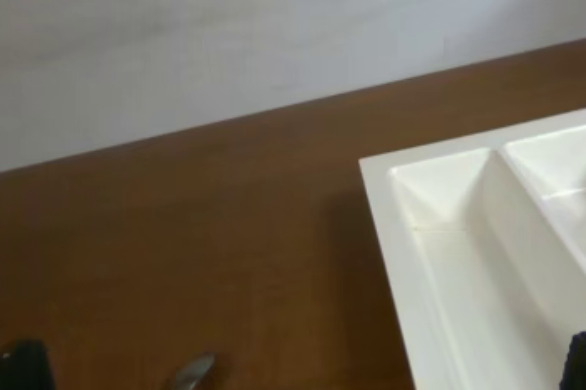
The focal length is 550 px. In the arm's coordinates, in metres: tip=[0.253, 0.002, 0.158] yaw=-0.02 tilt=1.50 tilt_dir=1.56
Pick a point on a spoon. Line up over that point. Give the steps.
Spoon: pixel (188, 377)
Spot straight below the gripper: below the image
Error right in the image ≈ -0.109 m
Error up in the image ≈ 0.147 m
Image right, in the arm's axes = (cos(yaw), sin(yaw)) = (cos(-0.02), sin(-0.02)) = (1.000, -0.020)
Image up, in the arm's axes = (-sin(yaw), cos(yaw)) = (0.020, 1.000)
Move = error right × image right + error up × image up = -0.109 × (1.000, -0.020) + 0.147 × (0.020, 1.000) = (-0.106, 0.149) m
Target = tip + move = (0.253, 0.002) + (-0.106, 0.149) = (0.147, 0.151) m
Length of the move = √((-0.106)² + 0.149²) = 0.183 m
Lined up before the move (within 0.02 m)? 0.183 ≥ 0.02, so no
